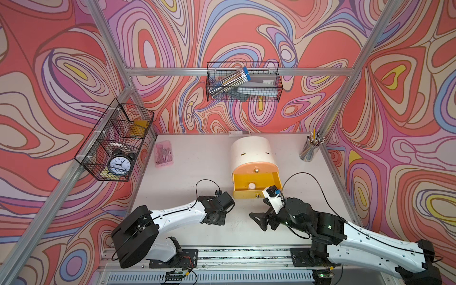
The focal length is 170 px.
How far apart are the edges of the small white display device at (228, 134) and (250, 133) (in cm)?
15.6
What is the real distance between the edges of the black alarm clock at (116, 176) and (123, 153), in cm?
9.0
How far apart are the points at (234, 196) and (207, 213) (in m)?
0.25
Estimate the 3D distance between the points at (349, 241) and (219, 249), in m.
0.52
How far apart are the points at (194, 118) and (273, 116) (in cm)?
52.9
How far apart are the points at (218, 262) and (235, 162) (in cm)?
43.9
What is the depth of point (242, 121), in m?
1.20
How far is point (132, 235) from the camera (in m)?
0.42
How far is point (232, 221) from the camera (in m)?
0.86
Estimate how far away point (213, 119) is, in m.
1.18
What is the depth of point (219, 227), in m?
0.84
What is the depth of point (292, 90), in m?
1.03
